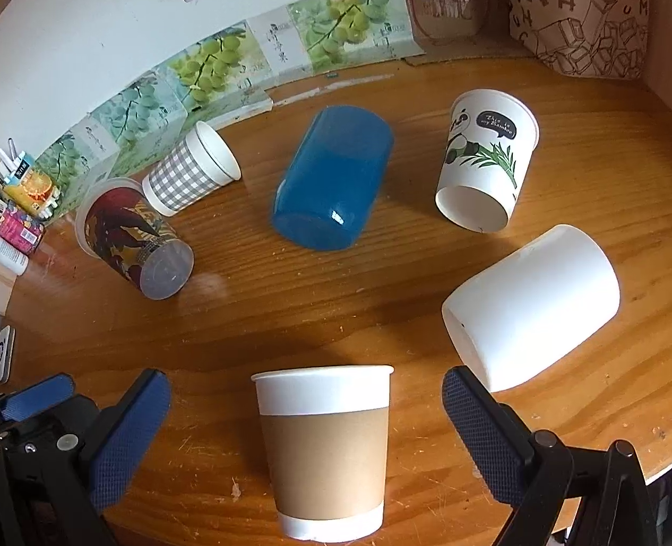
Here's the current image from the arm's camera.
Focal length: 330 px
Q: What distance is point (347, 209) from the camera at? Measure in millimeters. Leave out the unit.
A: 202
Q: In terms of distance from the camera, does point (371, 363) exceed point (550, 256)?
A: yes
Q: Depth-wise, which is further back, point (466, 319) or point (507, 112)?
A: point (507, 112)
